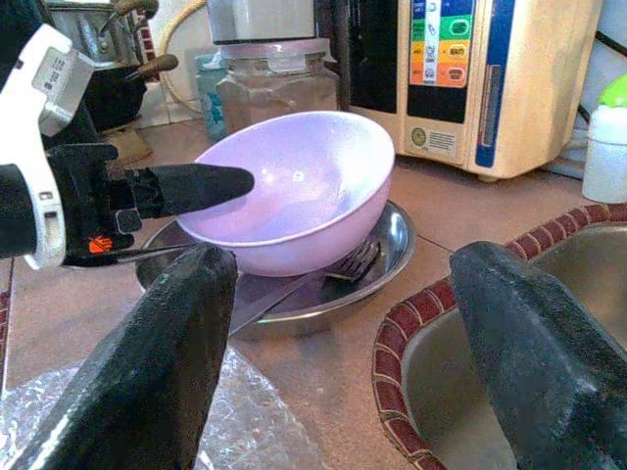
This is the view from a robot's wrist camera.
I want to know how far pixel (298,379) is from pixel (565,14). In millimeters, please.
359 mm
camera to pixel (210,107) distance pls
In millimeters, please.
636 mm
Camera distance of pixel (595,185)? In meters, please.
0.351 m
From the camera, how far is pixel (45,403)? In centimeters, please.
19.4 cm
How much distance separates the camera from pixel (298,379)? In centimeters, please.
19.8 cm
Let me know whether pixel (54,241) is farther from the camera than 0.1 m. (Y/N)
Y
